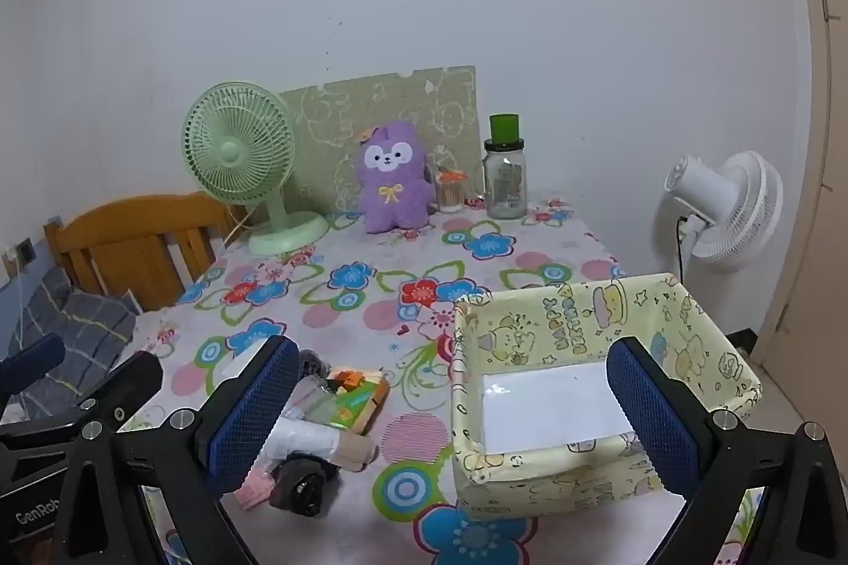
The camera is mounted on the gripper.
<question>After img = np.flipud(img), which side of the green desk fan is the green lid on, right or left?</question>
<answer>right</answer>
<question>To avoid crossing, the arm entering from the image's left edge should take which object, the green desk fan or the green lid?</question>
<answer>the green desk fan</answer>
